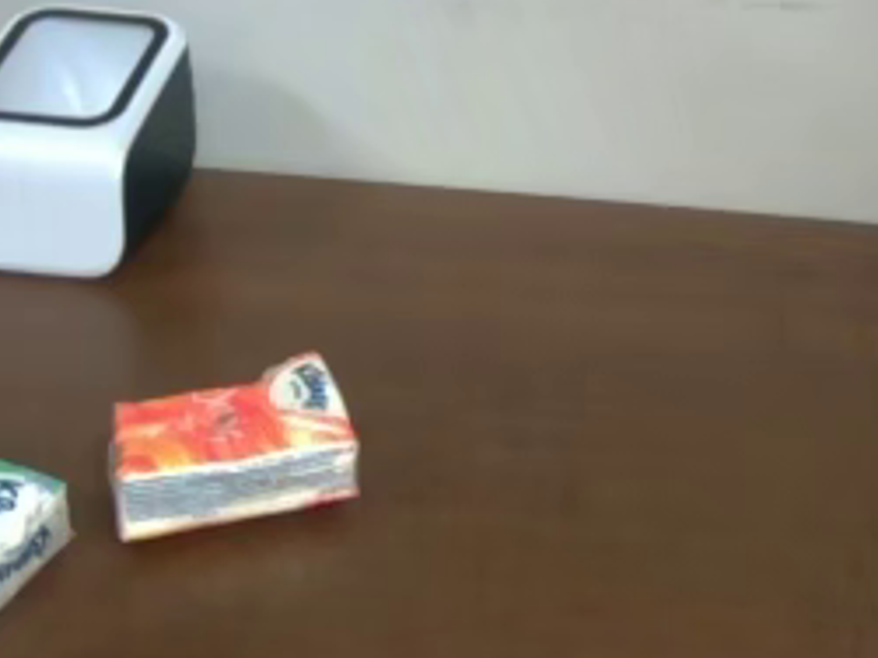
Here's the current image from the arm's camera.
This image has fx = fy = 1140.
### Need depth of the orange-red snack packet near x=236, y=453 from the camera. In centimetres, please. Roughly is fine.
About 36 centimetres

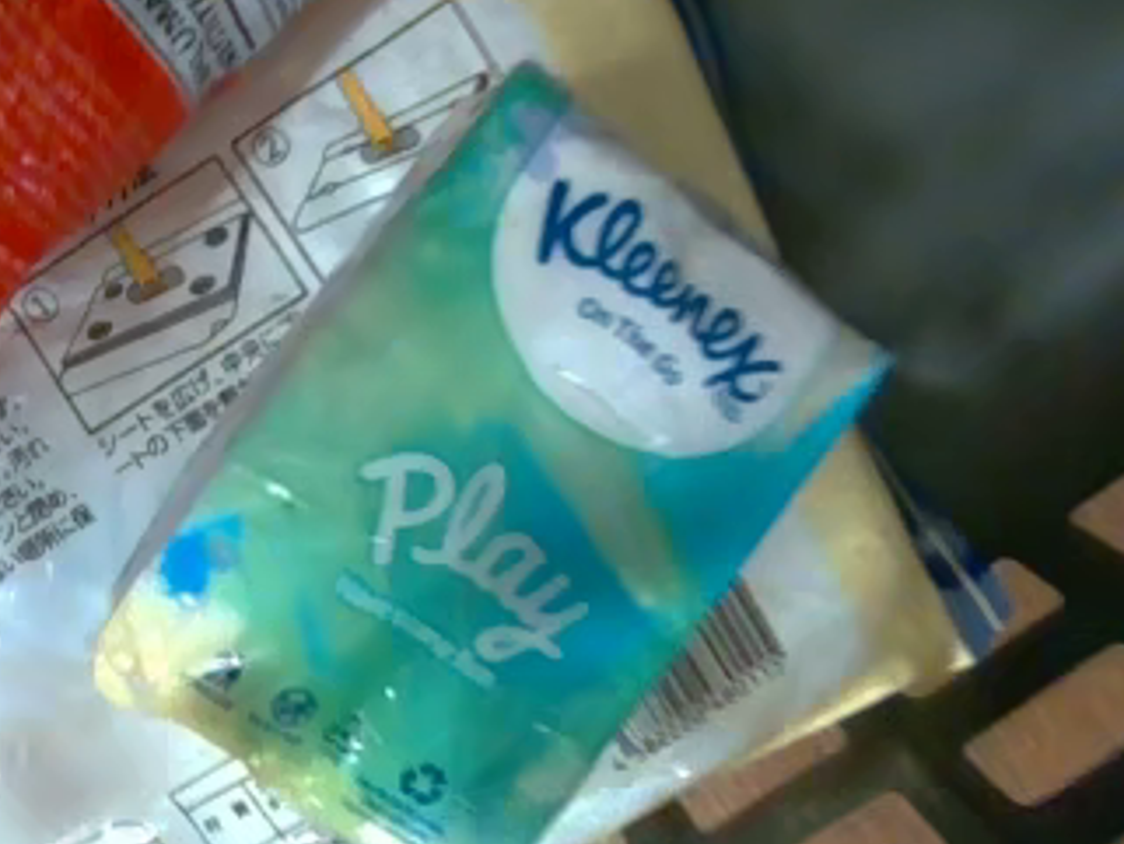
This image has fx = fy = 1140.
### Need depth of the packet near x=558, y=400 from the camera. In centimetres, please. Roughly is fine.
About 11 centimetres

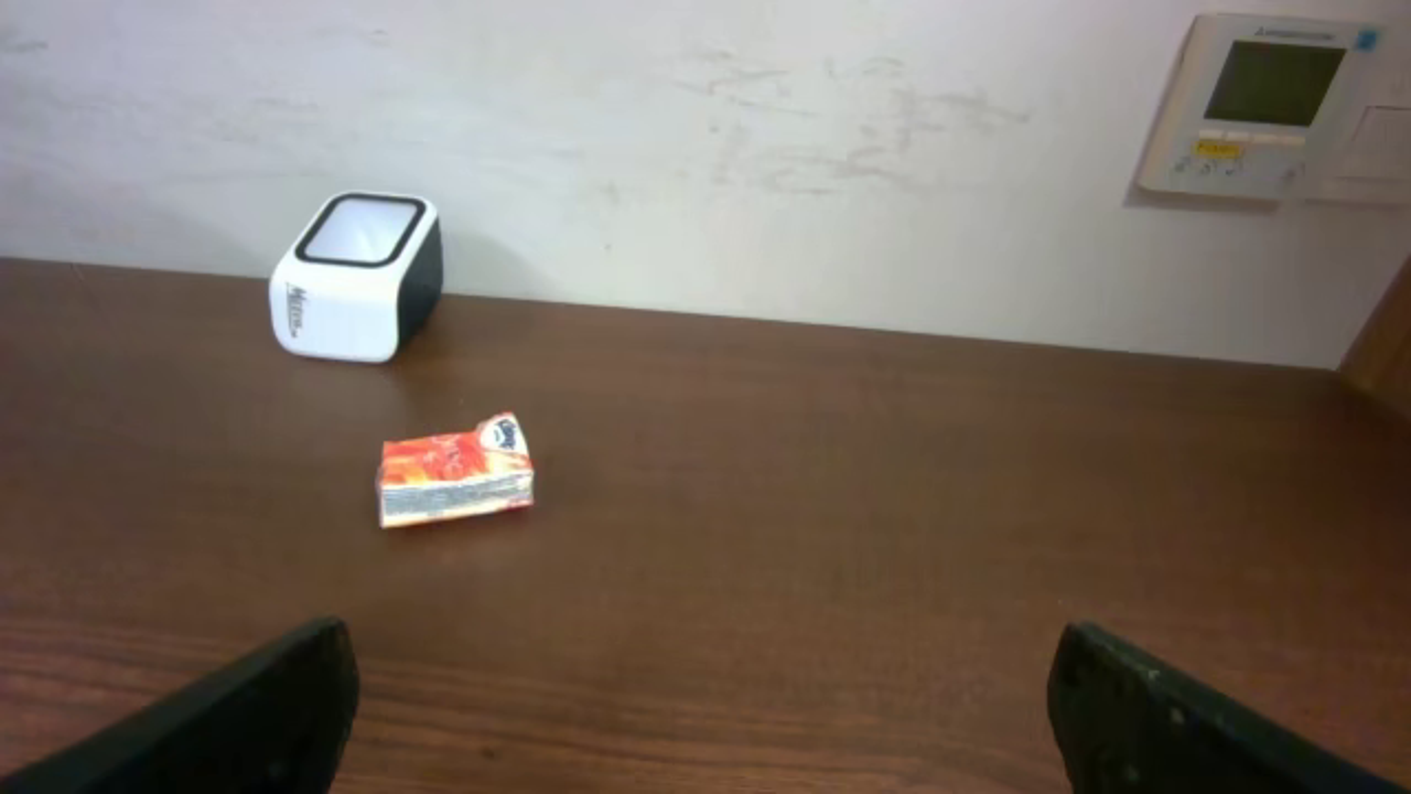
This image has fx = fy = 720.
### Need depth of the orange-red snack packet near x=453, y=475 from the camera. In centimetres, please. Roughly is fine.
About 35 centimetres

